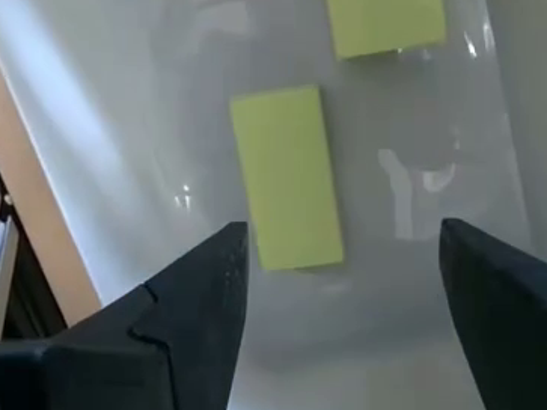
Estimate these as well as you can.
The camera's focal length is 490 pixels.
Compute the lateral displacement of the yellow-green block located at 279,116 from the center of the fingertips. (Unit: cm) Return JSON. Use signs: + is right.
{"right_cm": -1.9}
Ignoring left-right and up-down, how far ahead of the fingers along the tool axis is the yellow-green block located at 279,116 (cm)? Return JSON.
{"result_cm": 6.4}
